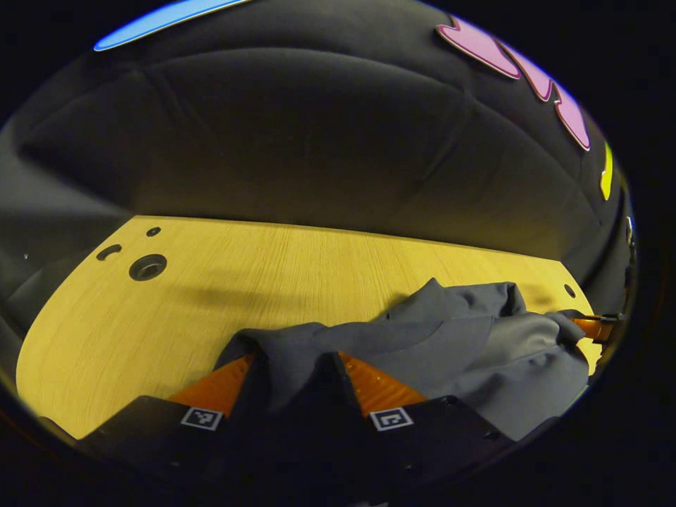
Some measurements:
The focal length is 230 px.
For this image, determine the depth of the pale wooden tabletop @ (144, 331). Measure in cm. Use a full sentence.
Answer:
From where the picture was taken, the pale wooden tabletop @ (144, 331) is about 13.9 cm away.
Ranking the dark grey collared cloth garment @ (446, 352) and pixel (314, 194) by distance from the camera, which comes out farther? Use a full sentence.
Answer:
Checking the dark grey collared cloth garment @ (446, 352) against pixel (314, 194), the farther from the camera turns out to be pixel (314, 194).
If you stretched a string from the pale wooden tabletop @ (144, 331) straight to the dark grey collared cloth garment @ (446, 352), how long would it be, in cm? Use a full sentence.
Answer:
Taking depth into account, the pale wooden tabletop @ (144, 331) and the dark grey collared cloth garment @ (446, 352) are 27.9 cm apart.
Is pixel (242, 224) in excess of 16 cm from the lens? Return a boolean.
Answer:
True
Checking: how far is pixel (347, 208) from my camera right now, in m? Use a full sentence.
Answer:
Pixel (347, 208) is at a depth of 0.279 m.
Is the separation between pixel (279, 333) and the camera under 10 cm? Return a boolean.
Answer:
False
